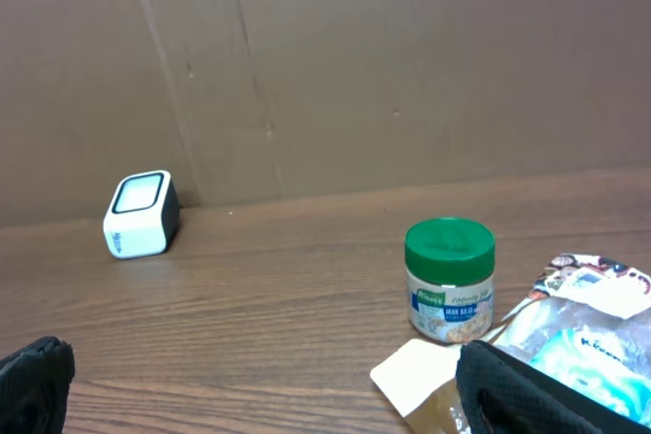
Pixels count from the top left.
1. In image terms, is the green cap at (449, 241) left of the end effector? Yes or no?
No
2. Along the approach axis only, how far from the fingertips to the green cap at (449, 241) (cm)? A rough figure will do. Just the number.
19
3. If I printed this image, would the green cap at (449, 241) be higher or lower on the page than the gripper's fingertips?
Higher
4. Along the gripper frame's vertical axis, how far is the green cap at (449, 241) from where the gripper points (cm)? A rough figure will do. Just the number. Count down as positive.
7
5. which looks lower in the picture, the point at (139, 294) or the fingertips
The fingertips
